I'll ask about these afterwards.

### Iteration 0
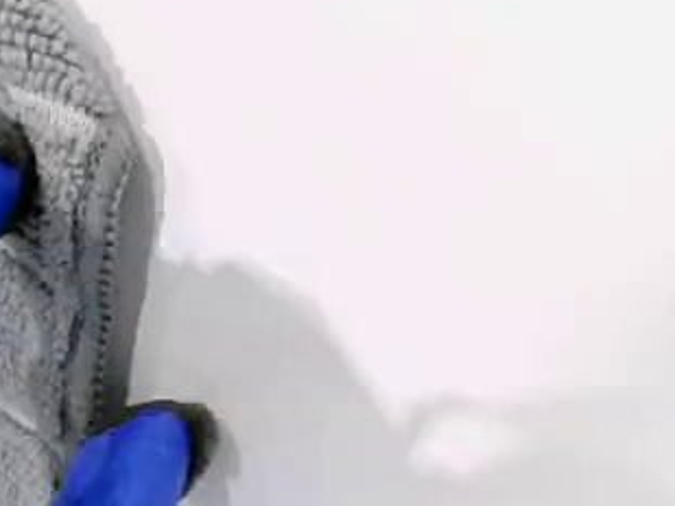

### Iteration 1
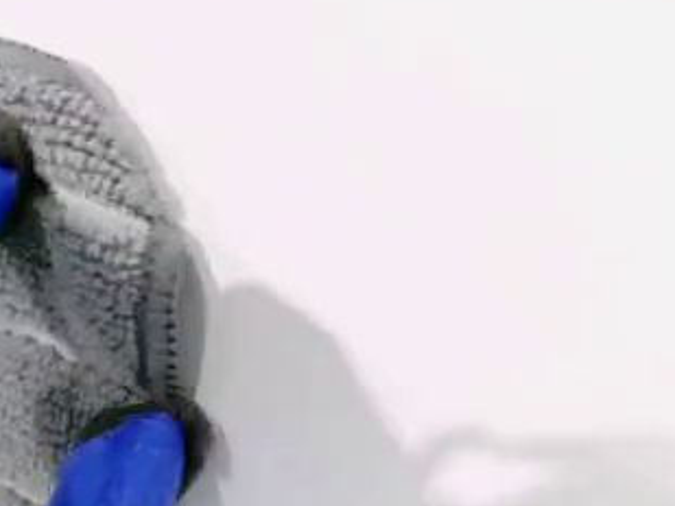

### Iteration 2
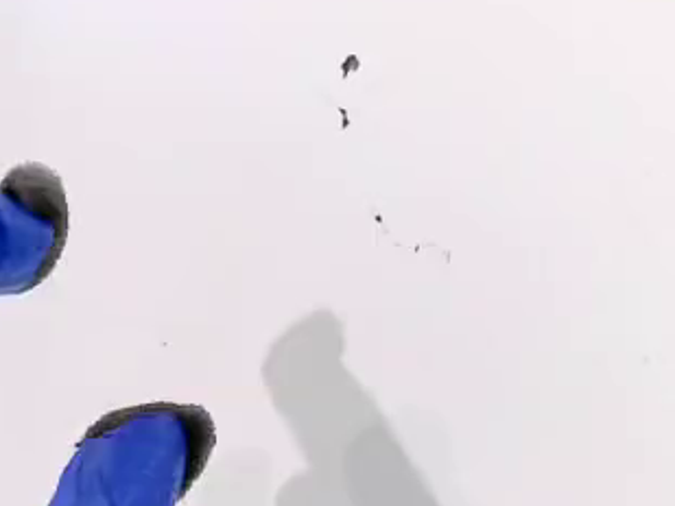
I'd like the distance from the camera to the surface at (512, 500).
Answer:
0.118 m
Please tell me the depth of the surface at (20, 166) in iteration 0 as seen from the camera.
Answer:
0.140 m
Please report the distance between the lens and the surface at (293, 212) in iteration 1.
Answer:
0.131 m
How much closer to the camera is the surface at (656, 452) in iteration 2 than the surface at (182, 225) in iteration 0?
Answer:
0.033 m
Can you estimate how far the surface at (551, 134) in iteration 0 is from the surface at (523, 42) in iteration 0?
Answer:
0.011 m
